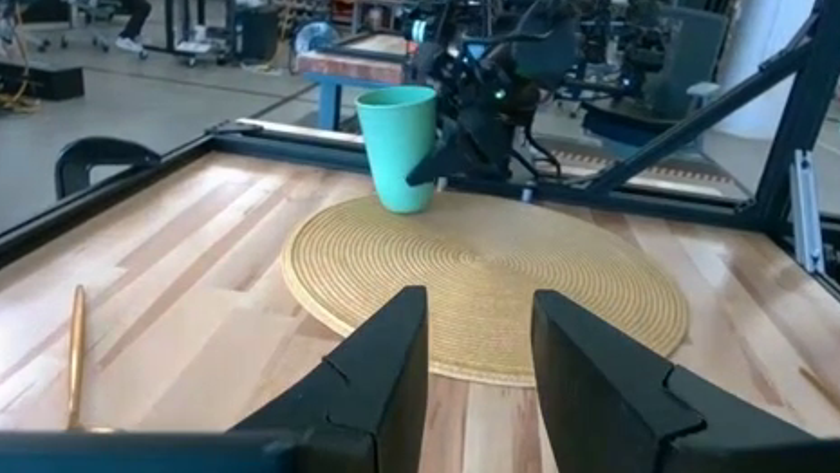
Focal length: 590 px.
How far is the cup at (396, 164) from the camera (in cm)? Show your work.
Actual size ≈ 14.4 cm
Opposite edges: (396, 87), (396, 212)
Size in the image = 212 − 87 = 125 px
Depth = focal length × actual size ÷ size in the image = 590 × 14.4 ÷ 125 = 68.0 cm
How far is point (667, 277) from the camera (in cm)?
62.9
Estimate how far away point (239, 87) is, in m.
5.224
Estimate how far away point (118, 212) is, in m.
0.616
